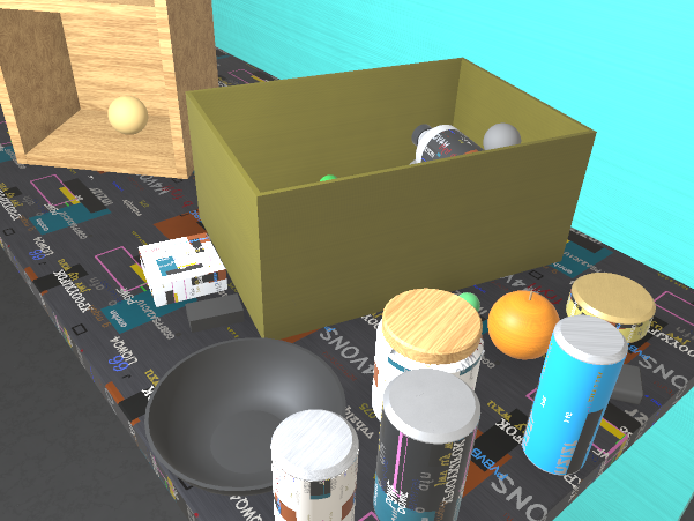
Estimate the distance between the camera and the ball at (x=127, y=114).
96.1 cm.
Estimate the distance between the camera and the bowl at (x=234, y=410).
57.2 cm.
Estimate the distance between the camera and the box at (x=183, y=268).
69.9 cm.
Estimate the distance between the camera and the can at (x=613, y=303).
66.6 cm.
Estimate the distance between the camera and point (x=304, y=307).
64.6 cm.
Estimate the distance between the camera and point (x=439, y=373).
45.4 cm.
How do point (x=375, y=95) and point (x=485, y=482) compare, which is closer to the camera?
Point (x=485, y=482).
